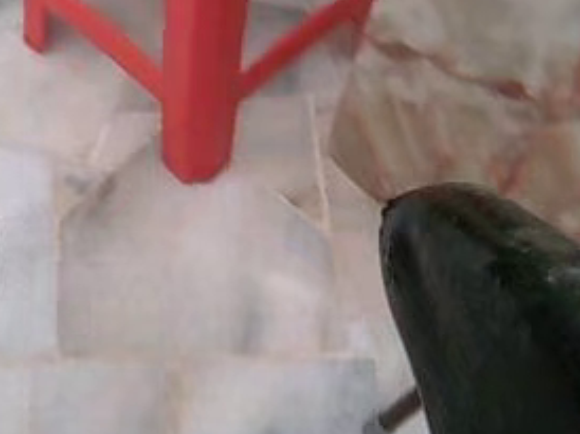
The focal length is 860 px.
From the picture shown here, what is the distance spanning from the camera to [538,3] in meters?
0.50

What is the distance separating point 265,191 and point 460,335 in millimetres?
967

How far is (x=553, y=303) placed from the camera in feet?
0.24

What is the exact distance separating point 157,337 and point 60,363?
10.9 cm

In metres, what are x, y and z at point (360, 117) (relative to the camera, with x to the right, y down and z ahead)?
(0.052, -0.076, 0.673)

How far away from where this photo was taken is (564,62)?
1.669ft

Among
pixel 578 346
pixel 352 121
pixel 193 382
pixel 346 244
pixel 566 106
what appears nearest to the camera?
pixel 578 346

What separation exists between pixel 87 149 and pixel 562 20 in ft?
2.30

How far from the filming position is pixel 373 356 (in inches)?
36.60

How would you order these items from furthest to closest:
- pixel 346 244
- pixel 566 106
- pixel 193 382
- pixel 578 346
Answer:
pixel 346 244 → pixel 193 382 → pixel 566 106 → pixel 578 346

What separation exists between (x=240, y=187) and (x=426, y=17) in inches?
20.10

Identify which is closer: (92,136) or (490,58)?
(490,58)

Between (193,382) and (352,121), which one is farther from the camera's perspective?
(193,382)

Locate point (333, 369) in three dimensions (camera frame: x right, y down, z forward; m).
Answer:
(0.043, 0.162, 0.916)

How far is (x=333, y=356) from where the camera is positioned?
0.92m

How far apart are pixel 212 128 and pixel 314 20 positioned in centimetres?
16.8

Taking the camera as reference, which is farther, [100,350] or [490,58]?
[100,350]

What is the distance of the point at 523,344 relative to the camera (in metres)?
0.07

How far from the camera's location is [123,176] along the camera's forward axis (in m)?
1.05

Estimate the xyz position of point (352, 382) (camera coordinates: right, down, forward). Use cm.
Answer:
(6.3, 17.3, 90.8)

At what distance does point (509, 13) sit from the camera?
0.52 m

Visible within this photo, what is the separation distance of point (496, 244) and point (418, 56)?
0.53 metres

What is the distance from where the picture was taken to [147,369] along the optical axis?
892 mm
